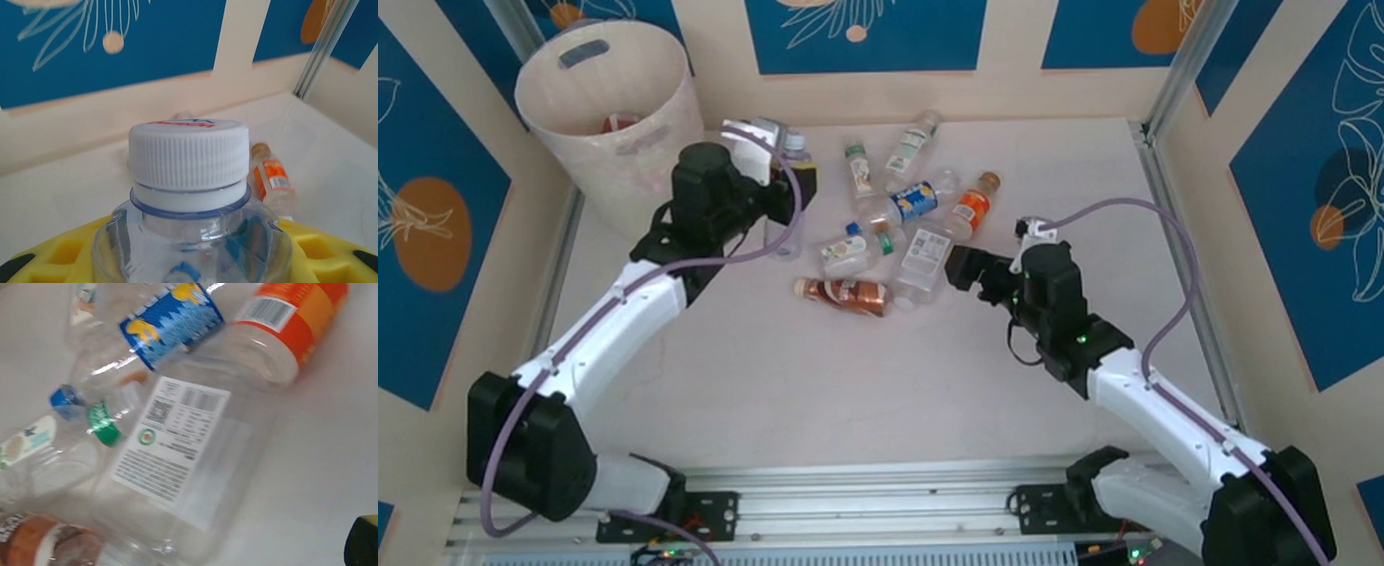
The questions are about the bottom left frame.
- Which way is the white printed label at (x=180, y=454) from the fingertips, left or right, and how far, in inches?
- My estimate is 0.6 inches to the right.
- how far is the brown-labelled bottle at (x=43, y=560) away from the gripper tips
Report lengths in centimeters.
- Close to 18.3 centimeters.
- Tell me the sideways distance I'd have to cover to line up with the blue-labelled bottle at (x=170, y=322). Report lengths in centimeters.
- That's 1.0 centimeters to the right.
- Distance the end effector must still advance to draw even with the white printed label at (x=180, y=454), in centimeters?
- About 13.7 centimeters.
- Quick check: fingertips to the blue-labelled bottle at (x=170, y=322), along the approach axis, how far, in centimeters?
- About 24.1 centimeters along the axis.
